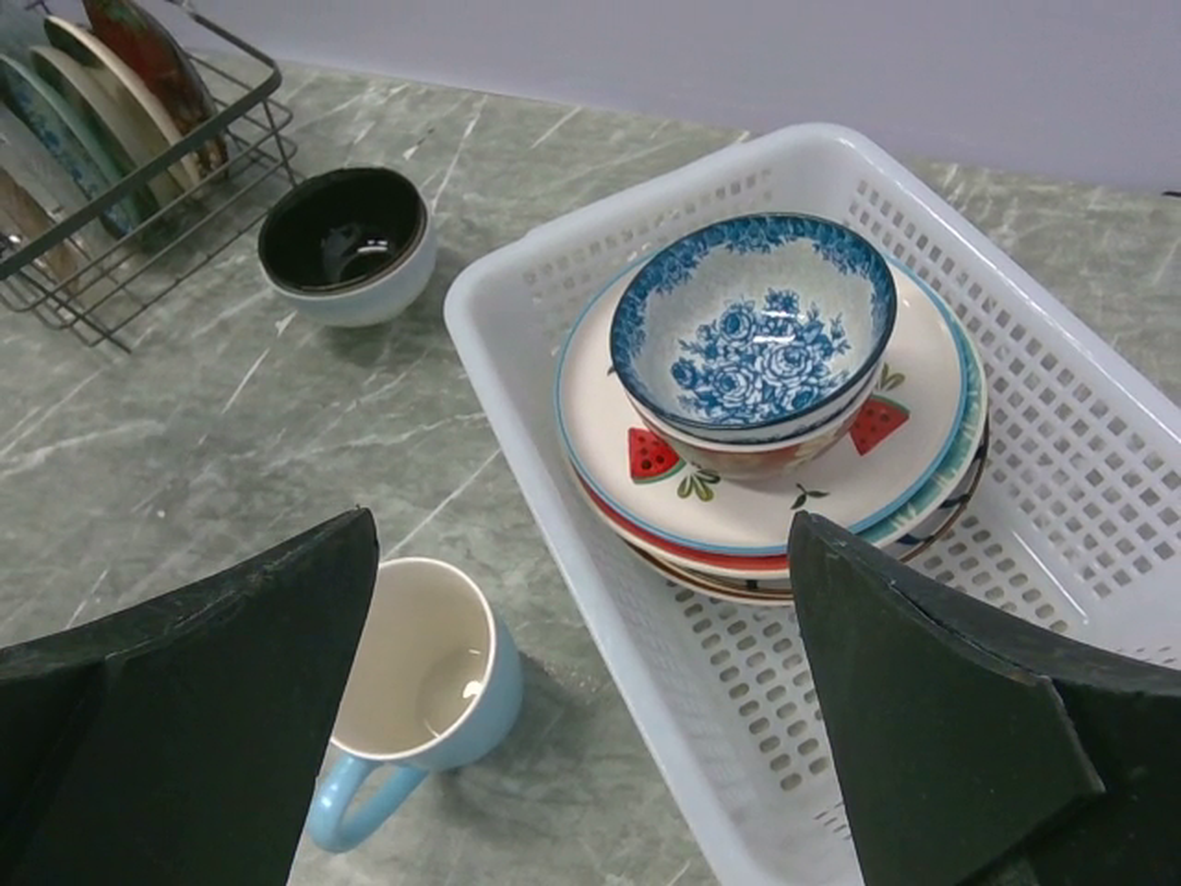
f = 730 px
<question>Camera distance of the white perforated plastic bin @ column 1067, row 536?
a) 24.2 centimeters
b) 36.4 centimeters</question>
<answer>b</answer>
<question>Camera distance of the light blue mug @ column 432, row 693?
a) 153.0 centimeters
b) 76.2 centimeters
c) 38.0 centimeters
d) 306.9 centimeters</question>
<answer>c</answer>
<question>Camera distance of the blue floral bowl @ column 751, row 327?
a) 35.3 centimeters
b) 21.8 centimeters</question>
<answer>a</answer>
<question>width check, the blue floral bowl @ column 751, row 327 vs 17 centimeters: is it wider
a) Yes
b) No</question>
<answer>b</answer>
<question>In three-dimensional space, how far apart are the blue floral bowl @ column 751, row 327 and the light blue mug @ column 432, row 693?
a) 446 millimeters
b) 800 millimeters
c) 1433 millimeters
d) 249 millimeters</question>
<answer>d</answer>
